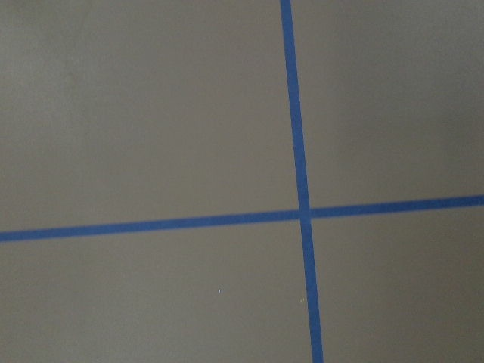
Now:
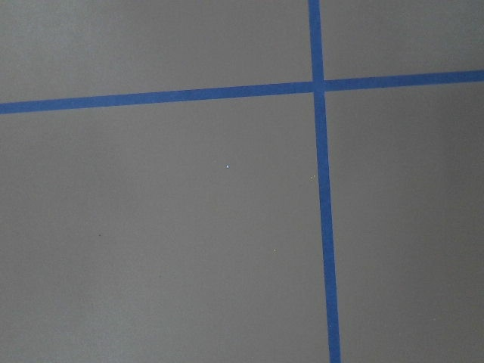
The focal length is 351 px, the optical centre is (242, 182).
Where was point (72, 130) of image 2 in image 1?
[71, 258]
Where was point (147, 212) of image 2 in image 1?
[144, 336]
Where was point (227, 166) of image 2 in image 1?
[220, 291]
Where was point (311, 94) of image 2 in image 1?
[298, 221]
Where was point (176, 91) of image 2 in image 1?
[170, 219]
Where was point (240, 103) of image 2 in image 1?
[231, 231]
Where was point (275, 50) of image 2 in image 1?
[263, 180]
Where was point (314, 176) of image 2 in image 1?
[303, 299]
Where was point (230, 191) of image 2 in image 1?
[223, 315]
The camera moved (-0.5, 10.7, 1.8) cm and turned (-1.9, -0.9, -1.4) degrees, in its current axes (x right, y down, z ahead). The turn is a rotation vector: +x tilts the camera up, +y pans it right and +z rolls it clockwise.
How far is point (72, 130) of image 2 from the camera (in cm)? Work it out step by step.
Match in image 1: (71, 258)
Lens distortion: small
Without the rotation = (71, 258) rotated by (1.9, 0.9, 1.4) degrees = (77, 241)
Parallax in y = 241 − 130 = 111 px
Pixels from centre = 241 − 182 = 59 px
Depth = (focal length × move down − pixels from centre × move ahead) / parallax = (351 × 10.7 − 59 × 1.8) / 111 = (3755.7 − 106.2) / 111 = 3649.5 / 111 = 32.9 cm
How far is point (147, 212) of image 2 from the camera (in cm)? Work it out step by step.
Match in image 1: (144, 336)
Lens distortion: small
Without the rotation = (144, 336) rotated by (1.9, 0.9, 1.4) degrees = (148, 319)
Parallax in y = 319 − 212 = 107 px
Pixels from centre = 319 − 182 = 137 px
Depth = (focal length × move down − pixels from centre × move ahead) / parallax = (351 × 10.7 − 137 × 1.8) / 107 = (3755.7 − 246.6) / 107 = 3509.1 / 107 = 32.8 cm
